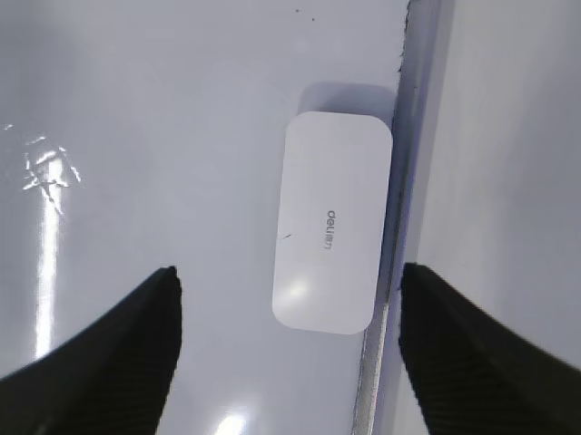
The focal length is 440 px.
- Report the depth value at the eraser @ (x=330, y=232).
- 26.0 centimetres
- Find the distance between the eraser @ (x=330, y=232) and pixel (x=472, y=138).
- 10.8 centimetres
- which one closer to camera, pixel (x=465, y=330) or pixel (x=357, y=323)?
- pixel (x=465, y=330)
